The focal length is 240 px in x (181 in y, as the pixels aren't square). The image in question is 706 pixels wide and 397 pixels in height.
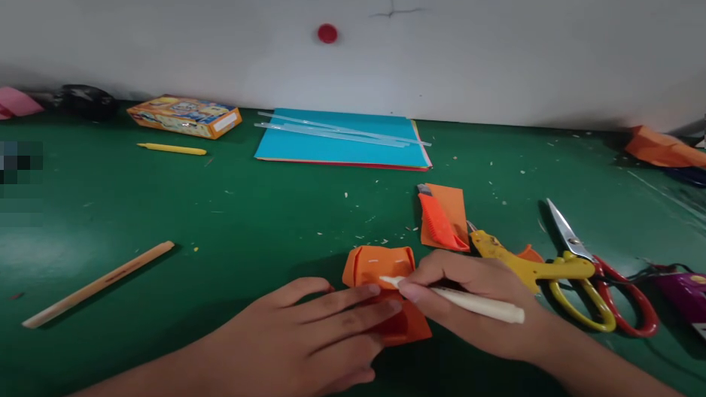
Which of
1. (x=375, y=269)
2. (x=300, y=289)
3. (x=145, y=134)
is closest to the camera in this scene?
(x=300, y=289)

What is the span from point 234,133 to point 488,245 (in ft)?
1.592

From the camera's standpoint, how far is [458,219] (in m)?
0.356

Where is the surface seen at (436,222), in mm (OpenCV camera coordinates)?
(115, 42, 331)

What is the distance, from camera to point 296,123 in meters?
0.478

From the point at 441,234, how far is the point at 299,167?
25.8 centimetres

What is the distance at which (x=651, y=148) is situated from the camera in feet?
1.630

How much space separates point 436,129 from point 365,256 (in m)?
0.449

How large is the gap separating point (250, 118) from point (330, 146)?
0.193 meters

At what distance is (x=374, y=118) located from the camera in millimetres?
526

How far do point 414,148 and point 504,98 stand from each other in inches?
11.08

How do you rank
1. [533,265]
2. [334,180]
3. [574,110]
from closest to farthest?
1. [533,265]
2. [334,180]
3. [574,110]

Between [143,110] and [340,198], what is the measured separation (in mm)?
390

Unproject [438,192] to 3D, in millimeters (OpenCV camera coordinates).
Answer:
(138, -14, 385)

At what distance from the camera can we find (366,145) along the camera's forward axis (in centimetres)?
45.0

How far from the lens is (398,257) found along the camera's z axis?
246 mm

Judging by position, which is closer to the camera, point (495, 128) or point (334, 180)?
point (334, 180)

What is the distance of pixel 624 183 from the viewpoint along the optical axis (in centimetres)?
45.5

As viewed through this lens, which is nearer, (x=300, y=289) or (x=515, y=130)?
(x=300, y=289)

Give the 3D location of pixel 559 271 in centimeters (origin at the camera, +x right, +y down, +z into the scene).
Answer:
(24.2, 11.2, 28.4)

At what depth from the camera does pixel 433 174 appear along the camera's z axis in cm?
42.1

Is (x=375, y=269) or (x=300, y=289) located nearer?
(x=300, y=289)

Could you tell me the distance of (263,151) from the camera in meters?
0.414
